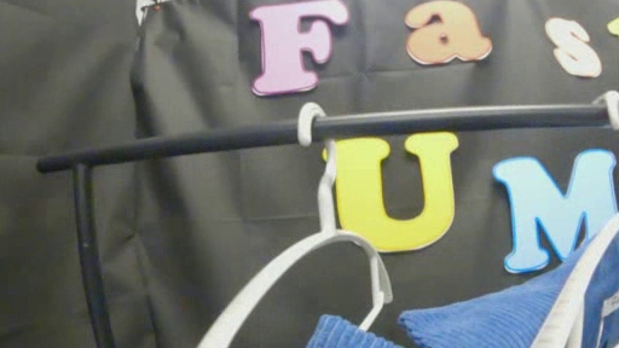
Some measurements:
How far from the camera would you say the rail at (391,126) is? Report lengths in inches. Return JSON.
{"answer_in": 9.7}

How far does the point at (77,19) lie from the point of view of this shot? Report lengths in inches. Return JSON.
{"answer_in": 34.5}

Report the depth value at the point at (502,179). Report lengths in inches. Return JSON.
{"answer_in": 35.7}

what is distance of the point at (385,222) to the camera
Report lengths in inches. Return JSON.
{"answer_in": 36.4}

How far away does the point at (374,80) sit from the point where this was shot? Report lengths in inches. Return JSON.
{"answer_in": 40.0}

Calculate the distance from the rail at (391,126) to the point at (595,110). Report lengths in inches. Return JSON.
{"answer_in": 6.1}

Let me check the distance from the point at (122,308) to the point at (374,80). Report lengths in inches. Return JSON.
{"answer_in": 36.5}

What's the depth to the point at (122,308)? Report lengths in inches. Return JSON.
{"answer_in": 31.1}

